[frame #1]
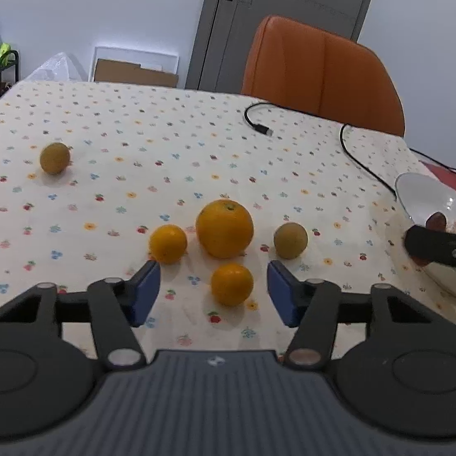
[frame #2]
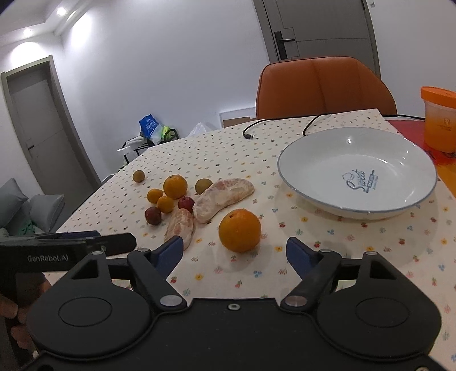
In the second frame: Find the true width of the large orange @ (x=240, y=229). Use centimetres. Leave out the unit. 4.1
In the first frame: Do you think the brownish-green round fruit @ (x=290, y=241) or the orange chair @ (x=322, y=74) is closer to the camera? brownish-green round fruit
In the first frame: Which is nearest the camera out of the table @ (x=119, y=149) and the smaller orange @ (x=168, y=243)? smaller orange
